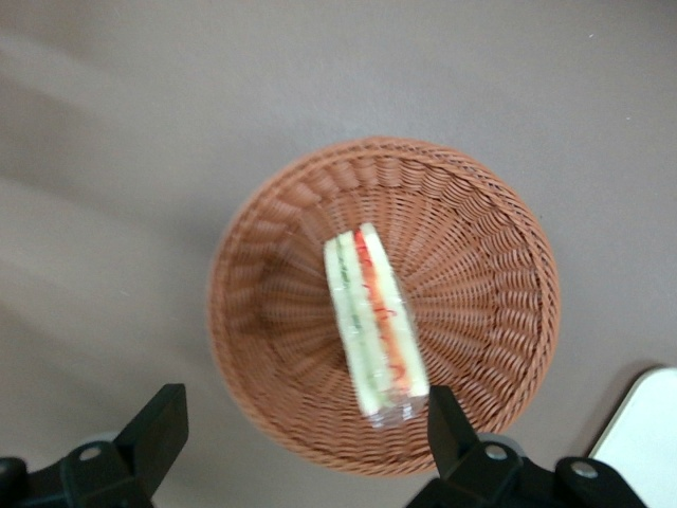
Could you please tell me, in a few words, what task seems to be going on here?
Picking or placing a sandwich
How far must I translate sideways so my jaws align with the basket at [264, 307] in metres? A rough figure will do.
0.06 metres left
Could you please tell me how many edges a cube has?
A cube has 12 edges.
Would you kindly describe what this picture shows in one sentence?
A sandwich that looks wrapped in clear plastic lies in a round brown woven basket, with two black gripper fingers at the bottom of the view.
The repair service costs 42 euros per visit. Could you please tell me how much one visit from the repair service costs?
One visit costs 42 euros.
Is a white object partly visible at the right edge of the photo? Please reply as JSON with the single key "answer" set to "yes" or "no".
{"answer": "yes"}
